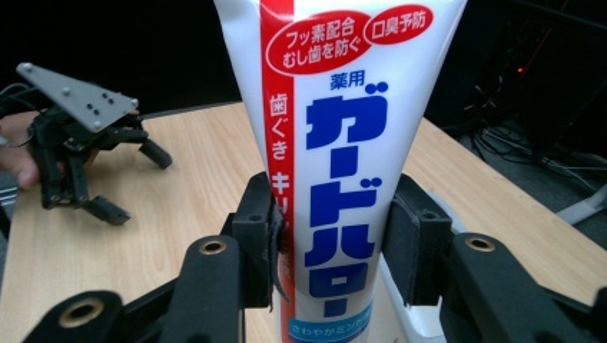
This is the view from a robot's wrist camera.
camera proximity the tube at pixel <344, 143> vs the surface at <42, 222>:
The tube at pixel <344, 143>
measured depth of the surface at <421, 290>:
7.8 cm
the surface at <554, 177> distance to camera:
158.9 cm
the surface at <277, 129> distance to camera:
7.1 cm
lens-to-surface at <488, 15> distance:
135.7 cm
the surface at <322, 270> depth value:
9.0 cm
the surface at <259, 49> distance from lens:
6.3 cm
